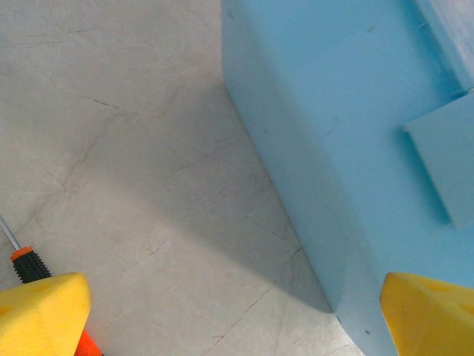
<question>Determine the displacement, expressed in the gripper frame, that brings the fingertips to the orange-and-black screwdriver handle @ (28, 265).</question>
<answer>left 117 millimeters, down 44 millimeters and forward 58 millimeters</answer>
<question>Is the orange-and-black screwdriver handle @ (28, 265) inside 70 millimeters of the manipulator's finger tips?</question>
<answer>nope</answer>
